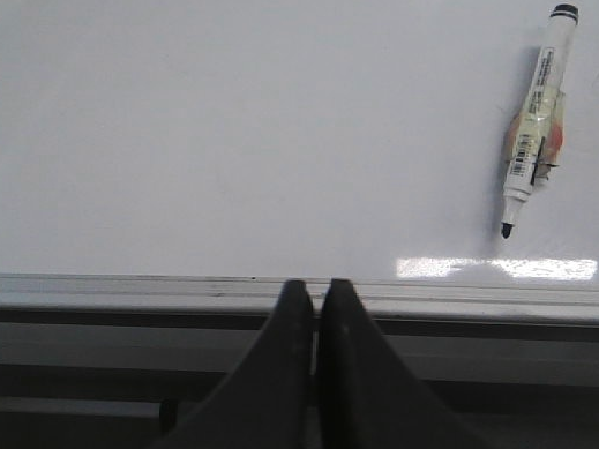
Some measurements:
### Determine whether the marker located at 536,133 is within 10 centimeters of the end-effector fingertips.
No.

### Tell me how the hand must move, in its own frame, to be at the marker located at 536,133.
Right 12.2 centimeters, down 2.3 centimeters, forward 19.5 centimeters.

